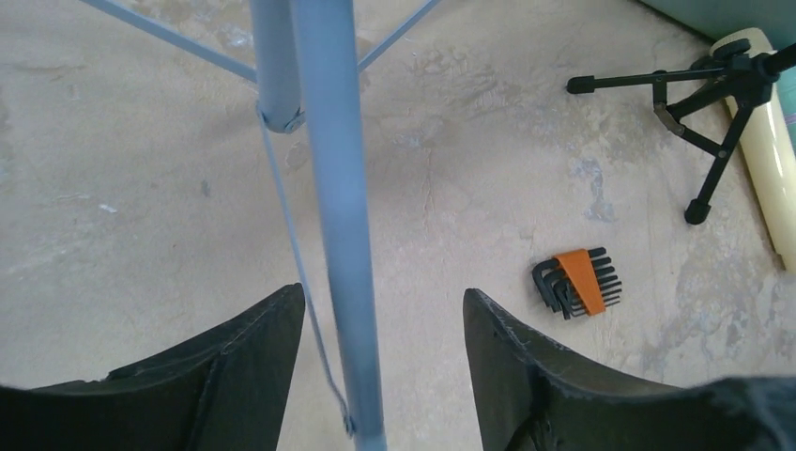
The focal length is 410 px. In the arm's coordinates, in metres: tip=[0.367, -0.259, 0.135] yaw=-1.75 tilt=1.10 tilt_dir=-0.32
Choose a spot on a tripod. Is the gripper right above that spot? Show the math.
Tripod: at (742, 77)
Where the gripper would land: (341, 307)
Gap right in the image ~ 0.273 m
Gap up in the image ~ 0.163 m
Image right, in the arm's axes = (cos(yaw), sin(yaw)) = (cos(-1.75), sin(-1.75)) = (-0.178, -0.984)
Image up, in the arm's axes = (-sin(yaw), cos(yaw)) = (0.984, -0.178)
Move = gap right * image right + gap up * image up = 0.273 * (-0.178, -0.984) + 0.163 * (0.984, -0.178) = (0.112, -0.298) m
Goal = tip + move = (0.367, -0.259) + (0.112, -0.298) = (0.479, -0.557) m
Length of the move = sqrt(0.112**2 + (-0.298)**2) = 0.318 m
Lined up (within 0.02 m)? 0.318 >= 0.02, so no
